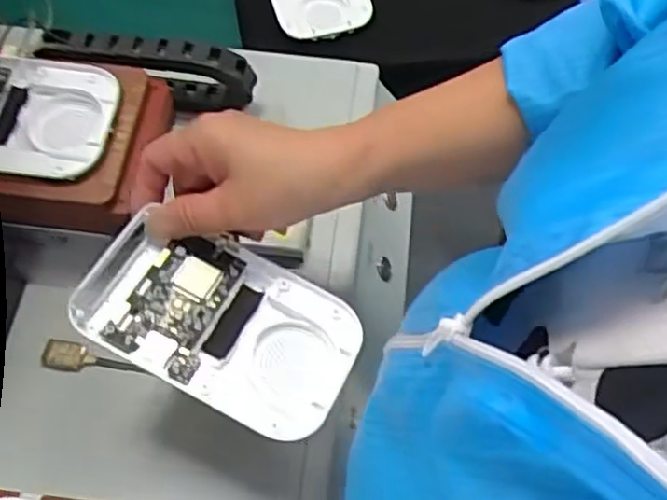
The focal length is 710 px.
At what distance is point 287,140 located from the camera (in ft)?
1.391

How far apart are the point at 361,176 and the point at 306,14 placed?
480 mm

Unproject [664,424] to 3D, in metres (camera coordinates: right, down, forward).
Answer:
(0.082, 0.043, 0.177)

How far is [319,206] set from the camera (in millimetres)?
433

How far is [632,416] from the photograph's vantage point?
0.188 meters

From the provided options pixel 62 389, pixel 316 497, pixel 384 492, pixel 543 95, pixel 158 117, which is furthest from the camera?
pixel 158 117

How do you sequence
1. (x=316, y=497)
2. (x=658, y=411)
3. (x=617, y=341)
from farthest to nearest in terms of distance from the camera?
1. (x=316, y=497)
2. (x=617, y=341)
3. (x=658, y=411)

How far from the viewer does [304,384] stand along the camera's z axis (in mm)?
423

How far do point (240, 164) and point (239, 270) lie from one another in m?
0.074

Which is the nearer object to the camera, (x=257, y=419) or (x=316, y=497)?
(x=257, y=419)

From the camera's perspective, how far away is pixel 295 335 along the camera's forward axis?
44.1 centimetres

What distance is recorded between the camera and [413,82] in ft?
2.653

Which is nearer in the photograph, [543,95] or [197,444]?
[543,95]

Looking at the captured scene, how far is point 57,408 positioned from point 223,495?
14.5 centimetres

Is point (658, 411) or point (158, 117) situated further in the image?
point (158, 117)

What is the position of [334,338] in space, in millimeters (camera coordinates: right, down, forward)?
(1, 55, 440)

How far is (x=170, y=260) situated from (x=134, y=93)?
0.180 meters

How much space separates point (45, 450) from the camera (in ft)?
1.671

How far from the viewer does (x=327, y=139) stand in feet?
1.394

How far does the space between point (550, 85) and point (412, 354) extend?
17.7cm

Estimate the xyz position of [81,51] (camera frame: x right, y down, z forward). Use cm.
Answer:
(-22.4, -17.6, 63.3)

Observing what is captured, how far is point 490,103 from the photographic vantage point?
1.324 ft

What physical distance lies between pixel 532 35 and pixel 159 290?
10.70 inches
